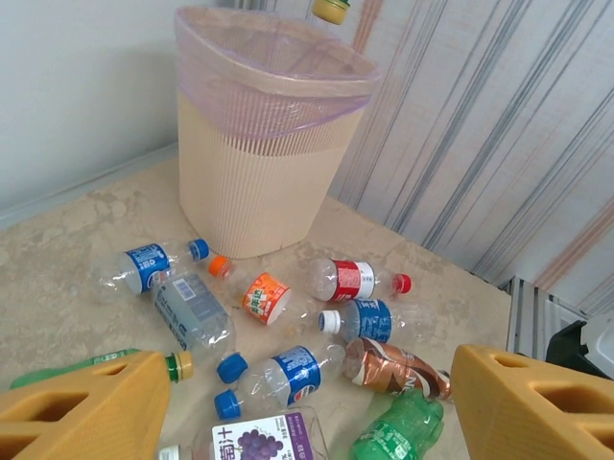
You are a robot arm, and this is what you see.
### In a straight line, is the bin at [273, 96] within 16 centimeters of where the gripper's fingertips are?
No.

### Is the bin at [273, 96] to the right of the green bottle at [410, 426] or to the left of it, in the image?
left

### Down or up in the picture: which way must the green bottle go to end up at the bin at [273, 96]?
up

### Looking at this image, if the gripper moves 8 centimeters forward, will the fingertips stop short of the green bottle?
Yes.

